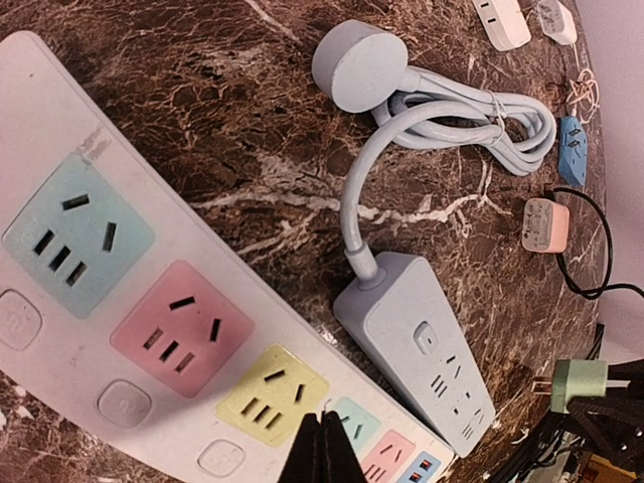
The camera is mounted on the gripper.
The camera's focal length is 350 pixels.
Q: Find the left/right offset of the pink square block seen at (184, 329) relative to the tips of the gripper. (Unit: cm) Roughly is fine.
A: 4 cm to the left
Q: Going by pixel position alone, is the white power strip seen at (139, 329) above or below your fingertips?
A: above
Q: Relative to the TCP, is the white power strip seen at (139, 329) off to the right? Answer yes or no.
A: no
